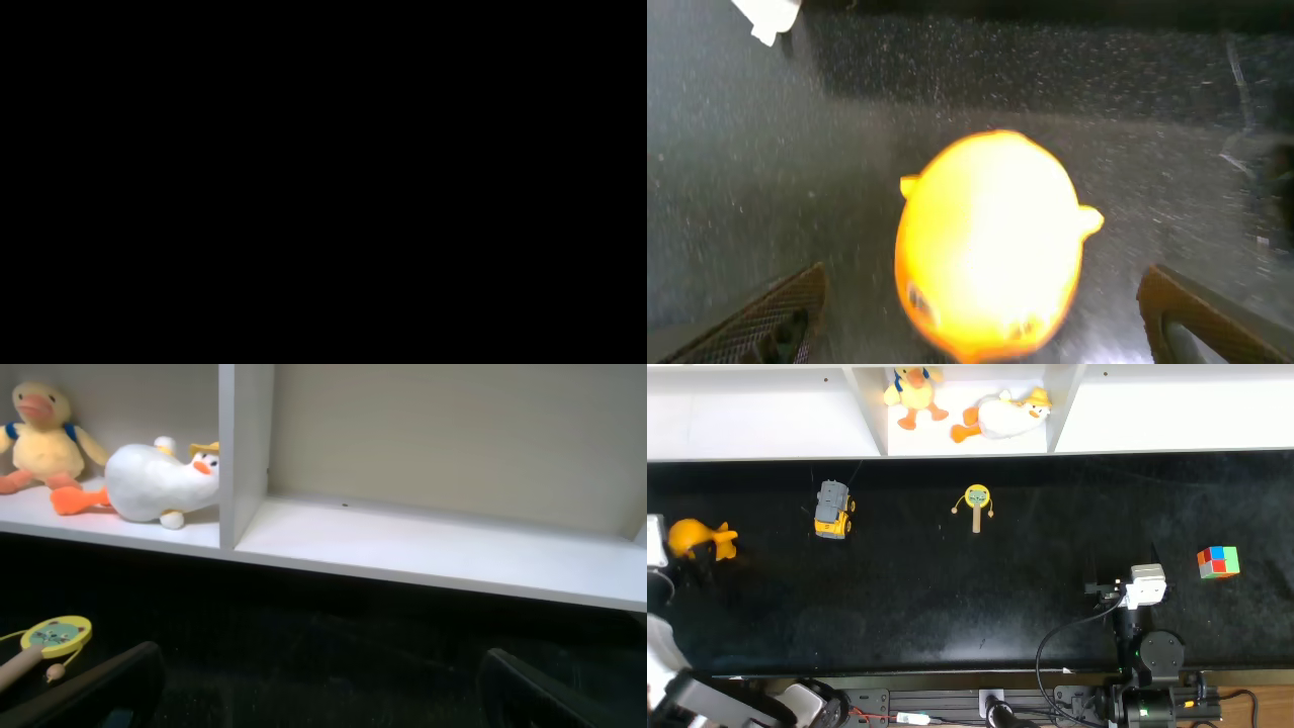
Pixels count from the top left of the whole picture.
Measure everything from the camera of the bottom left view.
Q1. What's the sideways correction so the jaws line up with the yellow plush duck at (42, 430)? Answer in cm. No need to be exact.
A1. left 32 cm

Q2. How far into the scene is the white plush duck at (161, 479), counting from the camera? Answer in cm. No need to be exact.
A2. 32 cm

Q3. How far to the side of the end effector does the white plush duck at (161, 479) lie? Answer in cm. No need to be exact.
A3. left 16 cm

